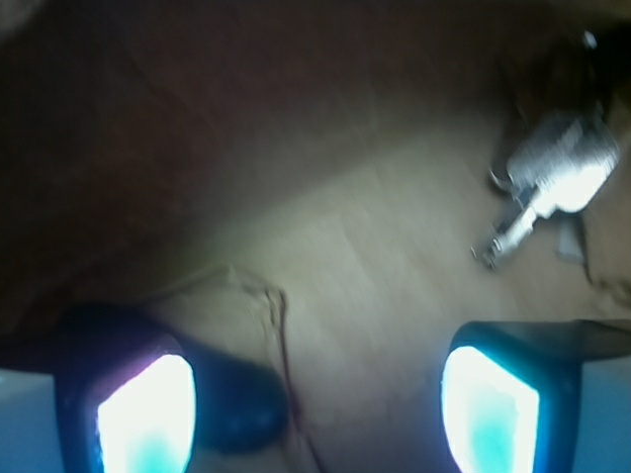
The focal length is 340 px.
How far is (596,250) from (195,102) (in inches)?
4.92

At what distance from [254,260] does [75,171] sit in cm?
5.7

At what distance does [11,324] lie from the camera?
0.301ft

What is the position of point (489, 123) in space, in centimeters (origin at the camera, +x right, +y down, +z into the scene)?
(6.0, -3.9, 11.5)

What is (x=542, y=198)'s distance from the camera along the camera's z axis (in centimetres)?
9.4

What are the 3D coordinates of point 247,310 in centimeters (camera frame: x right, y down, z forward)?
(-2.2, 2.4, 10.5)

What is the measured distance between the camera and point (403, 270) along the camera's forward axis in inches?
4.17

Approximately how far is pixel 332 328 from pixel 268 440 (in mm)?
36

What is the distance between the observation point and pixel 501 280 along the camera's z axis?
10.2cm

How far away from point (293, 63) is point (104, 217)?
7.1 centimetres

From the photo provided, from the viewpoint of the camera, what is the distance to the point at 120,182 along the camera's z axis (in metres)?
0.09

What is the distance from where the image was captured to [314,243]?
0.364ft

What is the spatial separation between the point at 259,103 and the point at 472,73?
0.07 metres

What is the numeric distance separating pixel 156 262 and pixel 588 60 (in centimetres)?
16.5

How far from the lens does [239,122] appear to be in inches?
3.74

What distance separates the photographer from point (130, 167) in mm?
89

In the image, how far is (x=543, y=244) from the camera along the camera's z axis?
0.340 feet

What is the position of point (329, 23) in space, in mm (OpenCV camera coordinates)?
(4, -55, 84)
